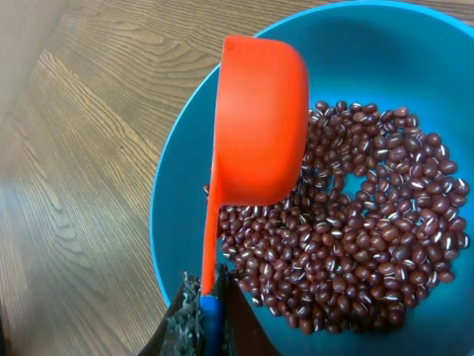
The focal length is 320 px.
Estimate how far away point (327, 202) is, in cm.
17.9
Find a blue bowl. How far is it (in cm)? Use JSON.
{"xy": [393, 54], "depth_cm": 15.4}
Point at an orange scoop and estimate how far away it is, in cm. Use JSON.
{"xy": [264, 80], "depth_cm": 9.8}
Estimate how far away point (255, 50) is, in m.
0.103
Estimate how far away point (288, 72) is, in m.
0.101
